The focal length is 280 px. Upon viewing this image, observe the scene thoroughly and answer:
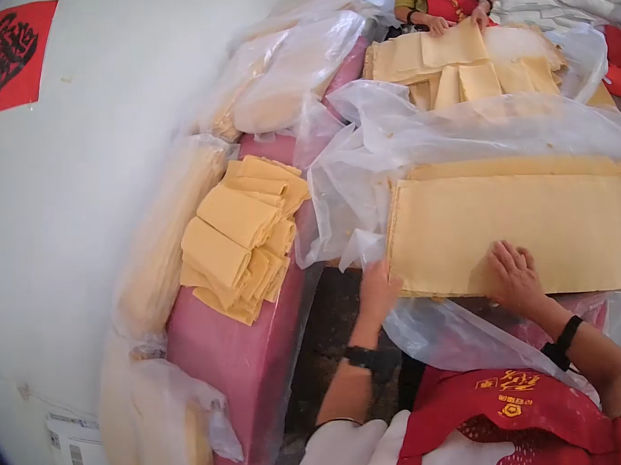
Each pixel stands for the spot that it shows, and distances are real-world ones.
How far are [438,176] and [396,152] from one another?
0.138m

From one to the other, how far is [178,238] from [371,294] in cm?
66.4

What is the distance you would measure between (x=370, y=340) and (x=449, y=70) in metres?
0.840

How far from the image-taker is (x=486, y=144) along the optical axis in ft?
1.884

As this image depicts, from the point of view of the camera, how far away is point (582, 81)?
1.703 feet

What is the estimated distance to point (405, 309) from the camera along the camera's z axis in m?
0.591

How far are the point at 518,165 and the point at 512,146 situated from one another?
57mm

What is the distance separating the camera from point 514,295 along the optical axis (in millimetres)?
429

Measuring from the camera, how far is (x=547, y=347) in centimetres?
37.5

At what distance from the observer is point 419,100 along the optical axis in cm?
82.7

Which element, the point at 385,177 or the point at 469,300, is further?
the point at 385,177

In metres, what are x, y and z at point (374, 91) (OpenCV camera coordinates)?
(0.166, -0.388, 0.689)

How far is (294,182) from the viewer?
2.448ft

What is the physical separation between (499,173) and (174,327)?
1.054 meters

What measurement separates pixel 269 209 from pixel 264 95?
0.526 meters

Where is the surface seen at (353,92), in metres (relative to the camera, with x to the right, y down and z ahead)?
(0.093, -0.338, 0.613)

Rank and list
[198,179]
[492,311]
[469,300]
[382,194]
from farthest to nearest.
1. [198,179]
2. [382,194]
3. [469,300]
4. [492,311]

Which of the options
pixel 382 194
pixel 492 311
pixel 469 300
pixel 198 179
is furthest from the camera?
pixel 198 179

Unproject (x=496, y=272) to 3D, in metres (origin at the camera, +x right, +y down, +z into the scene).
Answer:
(0.365, 0.084, 0.465)

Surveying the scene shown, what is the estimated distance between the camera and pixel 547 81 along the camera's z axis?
56.1cm

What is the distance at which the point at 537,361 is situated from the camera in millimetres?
314

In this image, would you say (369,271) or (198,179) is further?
(198,179)
